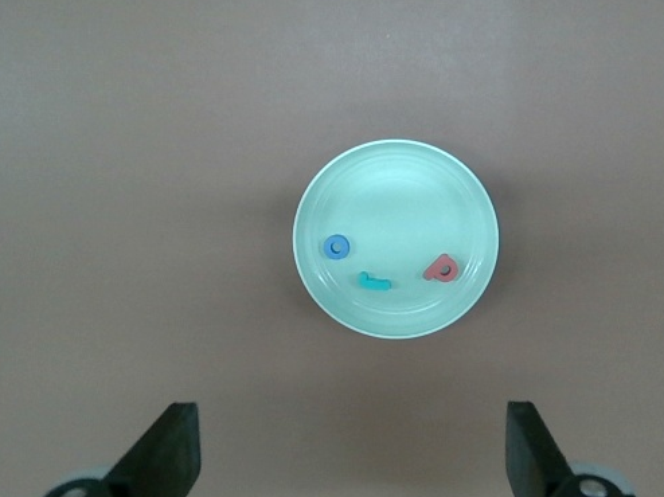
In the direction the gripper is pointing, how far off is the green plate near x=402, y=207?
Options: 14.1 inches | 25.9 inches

14.1 inches

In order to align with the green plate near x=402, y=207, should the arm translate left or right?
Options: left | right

right

